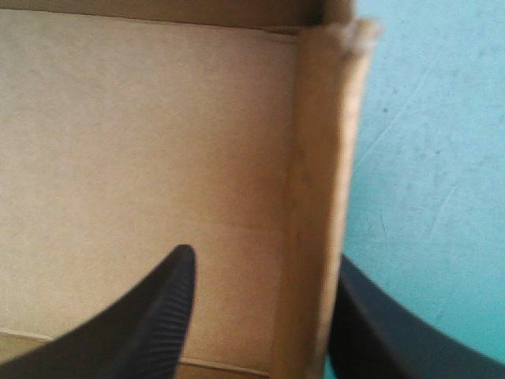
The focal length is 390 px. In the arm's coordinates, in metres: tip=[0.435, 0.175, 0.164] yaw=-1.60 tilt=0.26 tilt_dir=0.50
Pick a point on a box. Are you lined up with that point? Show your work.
Box: at (166, 124)
Where the gripper would land: (273, 216)
Gap right in the image: about -0.053 m
Gap up in the image: about 0.044 m
Image right, in the arm's axes = (cos(yaw), sin(yaw)) = (cos(-1.60), sin(-1.60)) = (-0.029, -1.000)
Image up, in the arm's axes = (-sin(yaw), cos(yaw)) = (1.000, -0.029)
Move = gap right * image right + gap up * image up = -0.053 * (-0.029, -1.000) + 0.044 * (1.000, -0.029) = (0.046, 0.052) m
New position = tip + move = (0.435, 0.175) + (0.046, 0.052) = (0.481, 0.227) m
Length of the move = sqrt(0.046^2 + 0.052^2) = 0.069 m
Lined up (within 0.02 m)? 0.069 >= 0.02, so no
